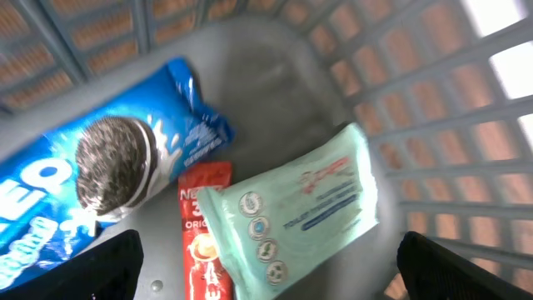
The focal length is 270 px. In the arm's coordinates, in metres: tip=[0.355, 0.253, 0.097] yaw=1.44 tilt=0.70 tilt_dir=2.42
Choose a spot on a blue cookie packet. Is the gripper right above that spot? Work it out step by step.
Blue cookie packet: pixel (82, 176)
Going straight down, the gripper lands at: (219, 221)
Gap right in the picture ≈ -0.067 m
Gap up in the picture ≈ 0.024 m
Picture right, in the arm's axes = (cos(yaw), sin(yaw)) = (cos(1.44), sin(1.44)) = (0.130, 0.991)
Picture up, in the arm's axes = (-sin(yaw), cos(yaw)) = (-0.991, 0.130)
Move = gap right * picture right + gap up * picture up = -0.067 * (0.130, 0.991) + 0.024 * (-0.991, 0.130) = (-0.032, -0.063) m
New position = tip + move = (0.355, 0.253) + (-0.032, -0.063) = (0.323, 0.190) m
Length of the move = sqrt((-0.032)^2 + (-0.063)^2) = 0.071 m
Lined up (within 0.02 m)? 0.071 >= 0.02, so no
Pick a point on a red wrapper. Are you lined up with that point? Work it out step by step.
Red wrapper: pixel (208, 280)
Going straight down, the gripper lands at: (219, 221)
Gap right in the picture ≈ -0.003 m
Gap up in the picture ≈ -0.035 m
Picture right, in the arm's axes = (cos(yaw), sin(yaw)) = (cos(1.44), sin(1.44)) = (0.130, 0.991)
Picture up, in the arm's axes = (-sin(yaw), cos(yaw)) = (-0.991, 0.130)
Move = gap right * picture right + gap up * picture up = -0.003 * (0.130, 0.991) + (-0.035) * (-0.991, 0.130) = (0.034, -0.008) m
New position = tip + move = (0.355, 0.253) + (0.034, -0.008) = (0.389, 0.245) m
Length of the move = sqrt(0.034^2 + (-0.008)^2) = 0.035 m
Lined up (within 0.02 m)? 0.035 >= 0.02, so no
